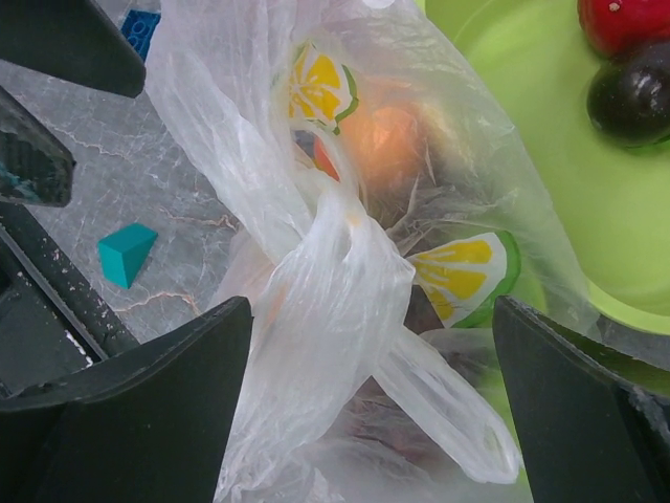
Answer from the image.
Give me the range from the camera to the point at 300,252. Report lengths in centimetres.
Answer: Depth: 15.0 centimetres.
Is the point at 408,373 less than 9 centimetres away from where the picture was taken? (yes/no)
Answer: no
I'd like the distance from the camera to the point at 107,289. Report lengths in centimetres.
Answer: I'd say 37.1 centimetres.
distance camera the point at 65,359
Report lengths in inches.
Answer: It's about 14.2 inches away.
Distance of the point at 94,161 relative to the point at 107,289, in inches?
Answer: It comes to 4.6 inches.
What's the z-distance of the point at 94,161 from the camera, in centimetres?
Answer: The camera is 40.6 centimetres from the point at 94,161.
